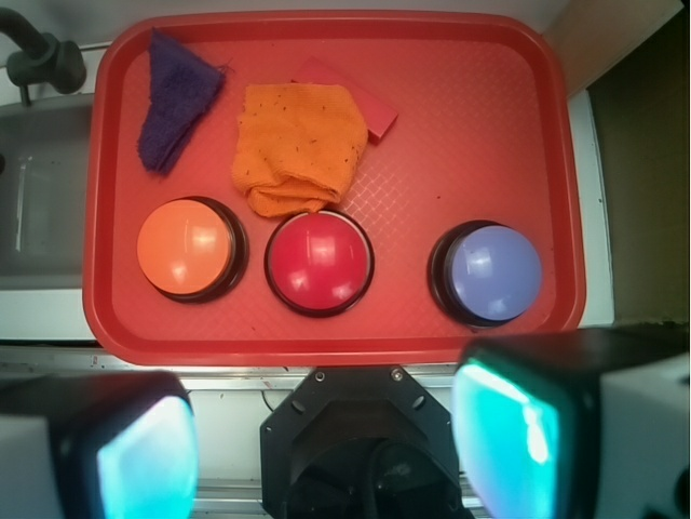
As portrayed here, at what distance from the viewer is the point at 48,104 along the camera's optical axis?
0.319 metres

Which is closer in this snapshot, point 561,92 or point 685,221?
point 685,221

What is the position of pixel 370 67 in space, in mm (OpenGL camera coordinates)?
(38, 176, -312)

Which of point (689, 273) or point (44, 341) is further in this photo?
point (44, 341)

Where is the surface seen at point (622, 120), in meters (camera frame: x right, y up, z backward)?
(0.276, 0.135, -0.307)

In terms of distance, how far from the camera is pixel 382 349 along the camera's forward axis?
0.290 metres

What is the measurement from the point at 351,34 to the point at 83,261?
0.304m

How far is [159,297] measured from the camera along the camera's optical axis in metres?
0.296

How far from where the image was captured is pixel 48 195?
0.314 metres

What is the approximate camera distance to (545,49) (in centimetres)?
31.3

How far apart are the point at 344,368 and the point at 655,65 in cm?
36.6

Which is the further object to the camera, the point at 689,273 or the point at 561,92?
the point at 561,92

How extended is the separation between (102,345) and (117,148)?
16.9 cm

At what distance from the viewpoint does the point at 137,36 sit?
11.76 inches

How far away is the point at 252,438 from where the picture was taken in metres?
0.299

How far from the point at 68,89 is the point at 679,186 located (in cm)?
54.1

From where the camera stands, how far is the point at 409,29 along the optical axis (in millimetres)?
307

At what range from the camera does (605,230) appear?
332 mm

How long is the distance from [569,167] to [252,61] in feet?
0.974

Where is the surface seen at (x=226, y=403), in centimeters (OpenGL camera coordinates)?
(-8.7, -11.9, -30.0)

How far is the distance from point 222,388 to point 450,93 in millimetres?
327
